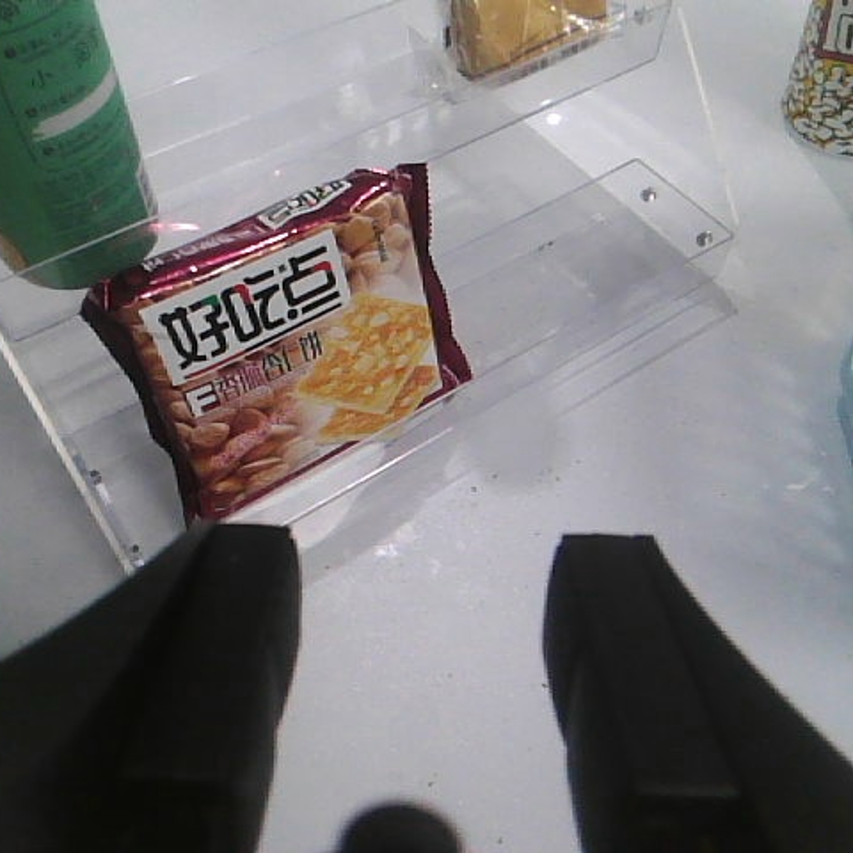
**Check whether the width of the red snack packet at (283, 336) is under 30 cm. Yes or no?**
Yes.

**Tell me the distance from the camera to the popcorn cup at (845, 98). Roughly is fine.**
53 cm.

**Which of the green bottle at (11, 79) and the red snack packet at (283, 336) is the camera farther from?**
The red snack packet.

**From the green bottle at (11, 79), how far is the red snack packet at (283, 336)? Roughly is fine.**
13 cm.

